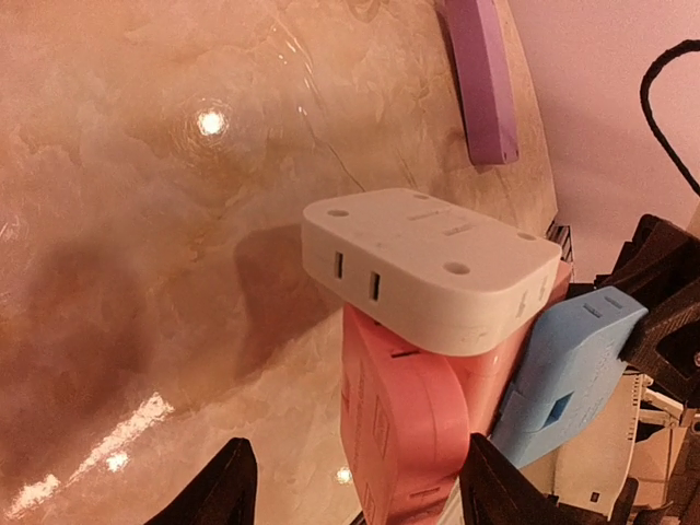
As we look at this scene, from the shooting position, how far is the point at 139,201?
119mm

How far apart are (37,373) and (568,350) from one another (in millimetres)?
157

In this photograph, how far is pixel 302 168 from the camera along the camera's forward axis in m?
0.17

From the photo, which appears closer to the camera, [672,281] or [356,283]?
[356,283]

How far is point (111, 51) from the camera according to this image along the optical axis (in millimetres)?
105

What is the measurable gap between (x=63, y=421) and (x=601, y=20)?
759mm

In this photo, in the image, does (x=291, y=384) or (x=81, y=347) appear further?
(x=291, y=384)

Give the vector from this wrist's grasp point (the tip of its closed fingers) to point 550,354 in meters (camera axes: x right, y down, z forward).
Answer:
(0.053, -0.026, 0.000)

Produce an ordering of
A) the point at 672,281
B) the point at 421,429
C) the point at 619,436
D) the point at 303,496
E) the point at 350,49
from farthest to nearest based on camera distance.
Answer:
the point at 619,436
the point at 350,49
the point at 303,496
the point at 672,281
the point at 421,429

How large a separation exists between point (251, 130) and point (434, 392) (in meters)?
0.13

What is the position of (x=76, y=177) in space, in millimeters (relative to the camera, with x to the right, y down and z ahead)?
(-89, -28, 101)

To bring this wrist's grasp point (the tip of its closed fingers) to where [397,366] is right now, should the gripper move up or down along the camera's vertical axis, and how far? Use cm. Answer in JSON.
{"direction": "up", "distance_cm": 2.8}

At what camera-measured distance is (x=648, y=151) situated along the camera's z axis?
19.12 inches

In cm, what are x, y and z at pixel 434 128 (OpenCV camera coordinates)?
(6.1, -9.8, 26.6)

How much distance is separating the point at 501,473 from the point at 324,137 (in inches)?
6.45

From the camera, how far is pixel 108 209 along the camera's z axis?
4.35 inches

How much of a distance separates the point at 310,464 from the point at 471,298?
0.15m

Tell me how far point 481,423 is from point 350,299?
6.0 cm

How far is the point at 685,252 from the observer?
0.433 feet

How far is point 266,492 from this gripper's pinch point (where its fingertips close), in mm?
91

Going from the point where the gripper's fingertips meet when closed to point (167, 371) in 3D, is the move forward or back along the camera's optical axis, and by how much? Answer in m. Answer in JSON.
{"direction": "forward", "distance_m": 0.032}

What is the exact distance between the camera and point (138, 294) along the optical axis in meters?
0.12

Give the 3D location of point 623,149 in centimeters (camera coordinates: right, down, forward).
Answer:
(45.3, -19.0, 51.2)

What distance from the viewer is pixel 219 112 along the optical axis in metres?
0.14

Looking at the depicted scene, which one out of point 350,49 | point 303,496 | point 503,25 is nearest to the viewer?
point 303,496

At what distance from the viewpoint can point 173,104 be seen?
0.414 feet

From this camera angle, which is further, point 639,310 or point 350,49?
point 350,49
